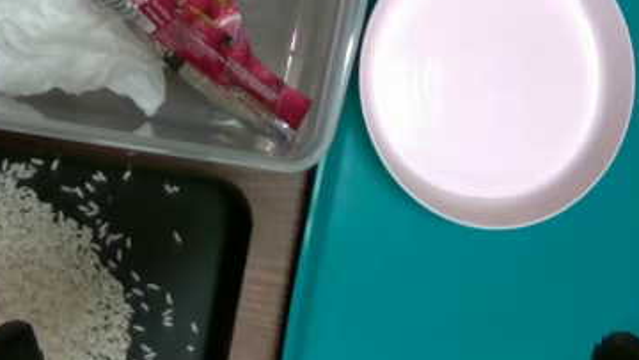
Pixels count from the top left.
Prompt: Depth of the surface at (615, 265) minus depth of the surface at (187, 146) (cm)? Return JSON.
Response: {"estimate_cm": 9.1}

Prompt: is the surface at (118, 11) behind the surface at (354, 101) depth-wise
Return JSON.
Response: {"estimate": false}

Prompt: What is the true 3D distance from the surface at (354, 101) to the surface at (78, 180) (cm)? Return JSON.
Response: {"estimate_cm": 16.7}

